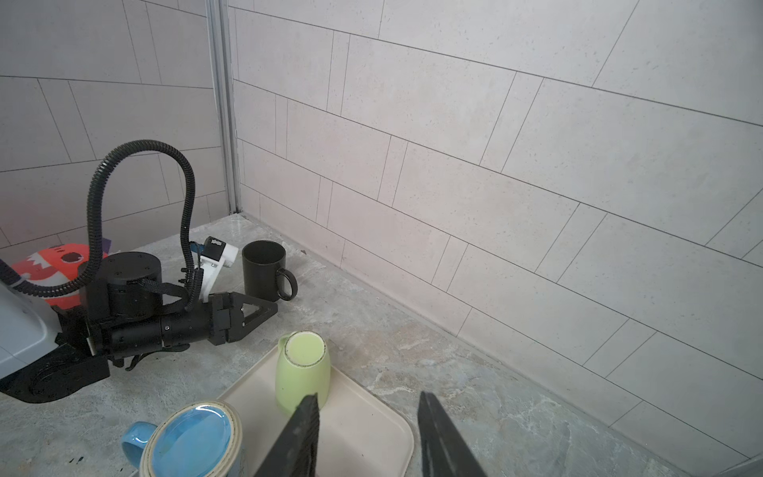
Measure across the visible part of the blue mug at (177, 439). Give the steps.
Real span: about 12.4 cm
Edges: (121, 439), (242, 439)
Span in the image = 242 - 121 = 121 px
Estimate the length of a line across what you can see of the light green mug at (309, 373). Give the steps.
Real span: about 7.4 cm
Edges: (276, 371), (329, 375)
Span in the image = sqrt((329 - 276)^2 + (375 - 371)^2) = 53 px
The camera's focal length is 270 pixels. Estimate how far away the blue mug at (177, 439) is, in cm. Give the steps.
Depth = focal length * real span / span in the image = 270 * 12.4 / 121 = 27.7 cm
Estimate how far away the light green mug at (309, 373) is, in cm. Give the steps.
Depth = focal length * real span / span in the image = 270 * 7.4 / 53 = 37.7 cm
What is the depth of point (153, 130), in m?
0.62
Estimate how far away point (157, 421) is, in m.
0.37
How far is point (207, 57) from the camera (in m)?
0.65
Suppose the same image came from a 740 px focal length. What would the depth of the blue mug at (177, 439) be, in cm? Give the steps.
Depth = focal length * real span / span in the image = 740 * 12.4 / 121 = 75.8 cm
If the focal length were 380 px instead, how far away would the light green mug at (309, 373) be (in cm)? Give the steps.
Depth = focal length * real span / span in the image = 380 * 7.4 / 53 = 53.1 cm
